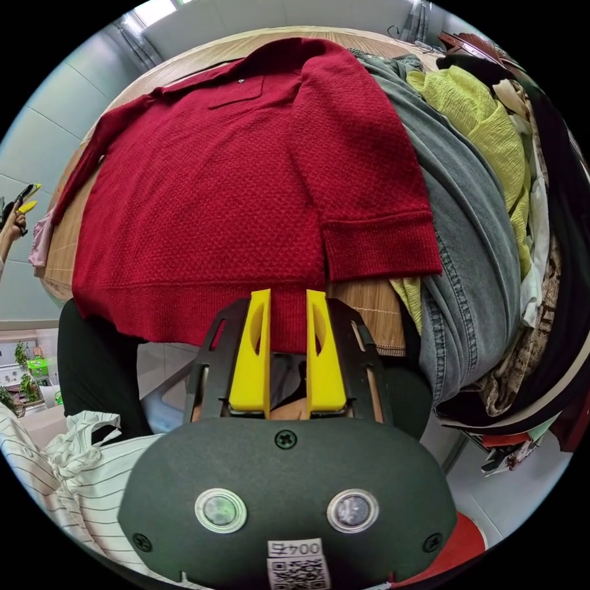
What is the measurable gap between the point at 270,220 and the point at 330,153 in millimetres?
111

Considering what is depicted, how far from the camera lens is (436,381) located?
15.7 centimetres

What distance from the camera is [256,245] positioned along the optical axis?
19.1 cm

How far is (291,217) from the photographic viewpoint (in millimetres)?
192

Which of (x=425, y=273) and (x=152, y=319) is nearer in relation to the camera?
(x=425, y=273)

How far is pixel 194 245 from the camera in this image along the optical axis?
19.9 cm

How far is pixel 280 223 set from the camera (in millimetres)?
192

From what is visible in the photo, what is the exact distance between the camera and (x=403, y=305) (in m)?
0.182

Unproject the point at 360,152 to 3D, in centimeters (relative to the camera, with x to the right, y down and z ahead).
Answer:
(7.6, -16.4, 16.8)

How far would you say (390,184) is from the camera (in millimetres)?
159

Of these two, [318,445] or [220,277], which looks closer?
[318,445]

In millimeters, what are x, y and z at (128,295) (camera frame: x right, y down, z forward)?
(-244, -2, 202)

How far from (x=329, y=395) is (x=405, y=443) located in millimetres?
33

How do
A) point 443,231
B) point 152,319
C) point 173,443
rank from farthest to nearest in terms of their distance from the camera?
point 152,319, point 443,231, point 173,443

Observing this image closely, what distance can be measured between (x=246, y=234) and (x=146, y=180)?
249 mm

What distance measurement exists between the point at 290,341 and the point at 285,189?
0.172 m

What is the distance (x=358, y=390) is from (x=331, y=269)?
0.129m

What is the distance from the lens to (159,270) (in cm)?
20.0

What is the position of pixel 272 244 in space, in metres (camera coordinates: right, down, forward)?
(-0.024, -0.053, 0.189)

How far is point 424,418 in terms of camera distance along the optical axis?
158 mm

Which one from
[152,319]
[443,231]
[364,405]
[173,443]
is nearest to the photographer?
[173,443]

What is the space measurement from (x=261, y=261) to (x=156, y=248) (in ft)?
0.524

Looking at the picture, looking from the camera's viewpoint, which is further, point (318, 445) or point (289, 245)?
point (289, 245)
